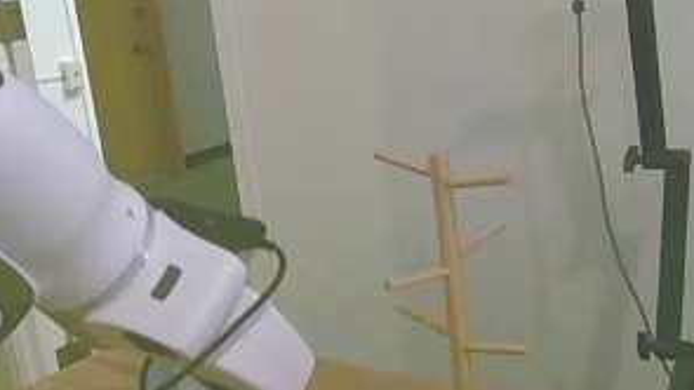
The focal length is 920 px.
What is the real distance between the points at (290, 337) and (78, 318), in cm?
12.0
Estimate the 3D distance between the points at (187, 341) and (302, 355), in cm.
8.0
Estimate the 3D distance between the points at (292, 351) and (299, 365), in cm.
1.1
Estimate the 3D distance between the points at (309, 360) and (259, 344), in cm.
4.2
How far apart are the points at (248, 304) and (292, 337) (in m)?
0.04
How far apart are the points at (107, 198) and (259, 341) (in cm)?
11.6
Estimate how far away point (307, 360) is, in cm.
54.1
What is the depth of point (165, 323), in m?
0.49
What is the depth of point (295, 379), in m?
0.54
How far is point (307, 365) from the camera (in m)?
0.54
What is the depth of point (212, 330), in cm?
49.6
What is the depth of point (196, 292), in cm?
49.7
